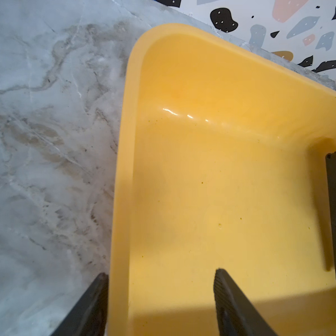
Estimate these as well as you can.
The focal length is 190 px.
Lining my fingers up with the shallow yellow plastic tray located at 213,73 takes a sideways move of 0.04 meters right.
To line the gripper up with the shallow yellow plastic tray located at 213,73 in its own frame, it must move 0.09 meters up.
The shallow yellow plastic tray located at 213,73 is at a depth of 0.15 meters.
